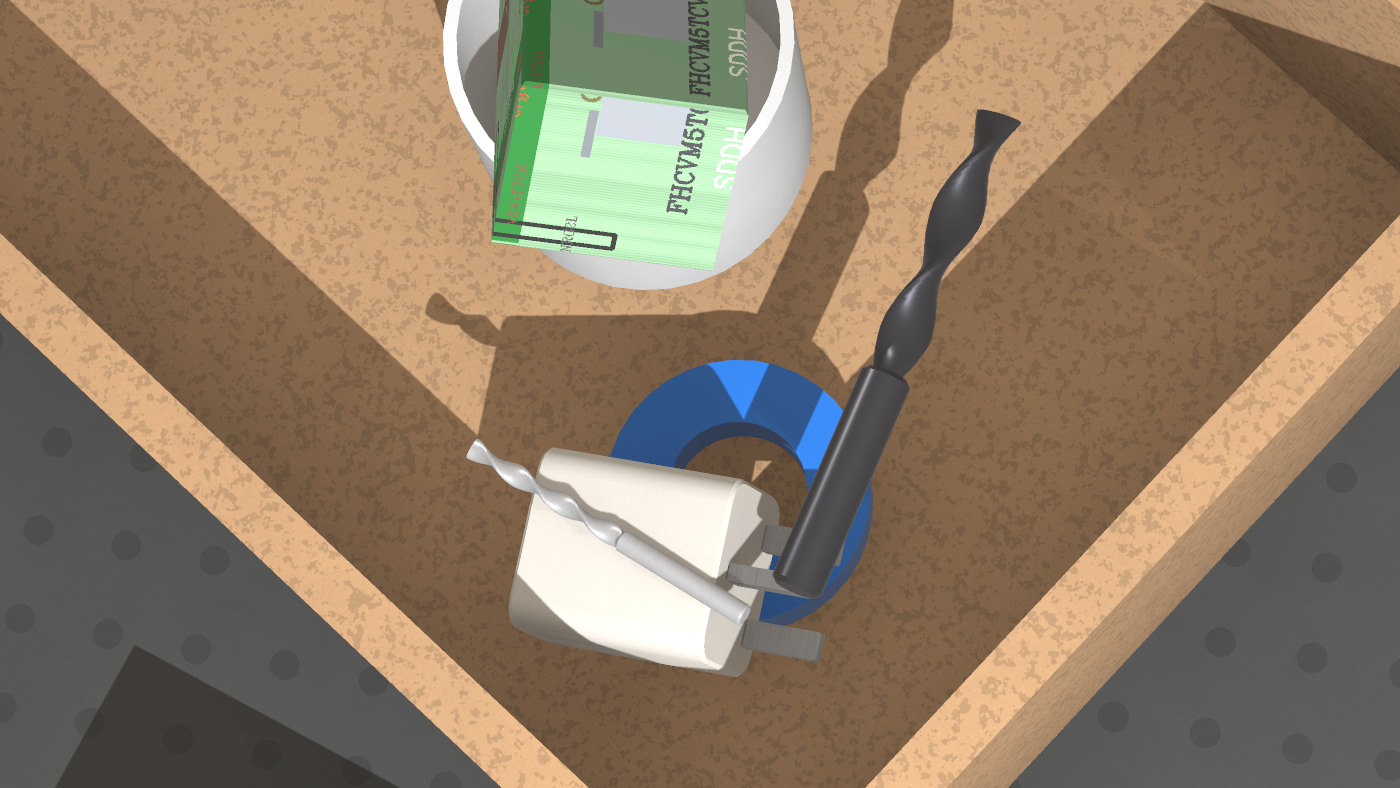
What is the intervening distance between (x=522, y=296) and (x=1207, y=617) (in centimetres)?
17.7

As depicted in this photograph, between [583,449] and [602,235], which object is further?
[583,449]

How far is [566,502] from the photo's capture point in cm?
106.7

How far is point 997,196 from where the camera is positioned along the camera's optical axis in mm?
1133

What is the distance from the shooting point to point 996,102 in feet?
3.73

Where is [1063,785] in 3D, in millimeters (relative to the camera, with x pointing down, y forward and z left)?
(90, 1110, -84)

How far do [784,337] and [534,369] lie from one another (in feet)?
0.19

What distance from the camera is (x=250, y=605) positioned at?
3.711 feet

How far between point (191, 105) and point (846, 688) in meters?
0.21

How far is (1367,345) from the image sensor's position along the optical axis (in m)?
1.02

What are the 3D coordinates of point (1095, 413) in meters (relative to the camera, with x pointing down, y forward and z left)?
(0.005, 1.122, -0.092)

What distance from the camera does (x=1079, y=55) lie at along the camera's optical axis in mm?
1138

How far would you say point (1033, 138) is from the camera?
1.14 meters

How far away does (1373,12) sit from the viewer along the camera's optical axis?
40.63 inches

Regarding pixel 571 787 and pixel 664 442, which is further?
pixel 664 442

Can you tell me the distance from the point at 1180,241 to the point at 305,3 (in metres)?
0.22
